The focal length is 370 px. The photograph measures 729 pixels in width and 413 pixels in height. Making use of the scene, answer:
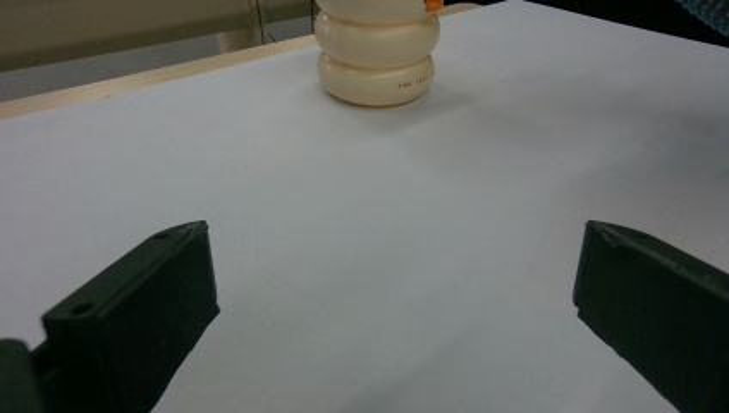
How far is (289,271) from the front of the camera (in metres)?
0.190

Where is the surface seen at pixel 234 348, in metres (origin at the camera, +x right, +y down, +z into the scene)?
(-0.055, 0.060, 0.158)

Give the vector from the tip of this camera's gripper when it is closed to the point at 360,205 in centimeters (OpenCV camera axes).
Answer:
(-1.2, -0.8, 11.5)

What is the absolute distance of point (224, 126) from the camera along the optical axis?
291 mm

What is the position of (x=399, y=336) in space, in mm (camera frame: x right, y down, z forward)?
(16, 57, 164)

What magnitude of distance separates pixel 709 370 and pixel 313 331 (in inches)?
5.24

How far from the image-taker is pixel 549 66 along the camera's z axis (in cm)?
39.5

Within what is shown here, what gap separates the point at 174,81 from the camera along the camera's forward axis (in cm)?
34.9

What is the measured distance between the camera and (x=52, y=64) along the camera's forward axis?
1.612 metres

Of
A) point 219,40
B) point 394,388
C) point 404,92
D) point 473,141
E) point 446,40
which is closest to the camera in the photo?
point 394,388

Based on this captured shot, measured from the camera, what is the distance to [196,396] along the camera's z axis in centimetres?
14.3

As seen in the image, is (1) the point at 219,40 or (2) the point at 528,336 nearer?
(2) the point at 528,336

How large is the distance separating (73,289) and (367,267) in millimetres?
142

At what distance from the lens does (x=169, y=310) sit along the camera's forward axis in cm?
7.4

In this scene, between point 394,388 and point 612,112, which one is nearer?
point 394,388

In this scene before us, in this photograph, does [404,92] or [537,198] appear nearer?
[537,198]

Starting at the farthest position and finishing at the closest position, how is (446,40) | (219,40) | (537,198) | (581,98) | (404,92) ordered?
(219,40) > (446,40) > (581,98) > (404,92) > (537,198)

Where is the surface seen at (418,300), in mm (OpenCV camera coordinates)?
(26, 45, 179)

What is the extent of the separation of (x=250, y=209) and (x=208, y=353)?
9.0 centimetres

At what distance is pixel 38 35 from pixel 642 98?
173.6cm

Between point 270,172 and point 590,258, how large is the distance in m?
0.203

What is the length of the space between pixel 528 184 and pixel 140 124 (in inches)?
11.51

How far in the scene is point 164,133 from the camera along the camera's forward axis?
282mm

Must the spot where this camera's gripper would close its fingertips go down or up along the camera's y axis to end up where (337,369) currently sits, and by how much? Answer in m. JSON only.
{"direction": "down", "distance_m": 0.059}

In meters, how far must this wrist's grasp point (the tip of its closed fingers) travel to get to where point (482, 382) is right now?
0.083

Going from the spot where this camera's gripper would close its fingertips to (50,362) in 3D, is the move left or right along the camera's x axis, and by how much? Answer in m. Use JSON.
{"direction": "left", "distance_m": 0.058}

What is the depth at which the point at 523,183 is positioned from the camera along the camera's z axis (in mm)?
248
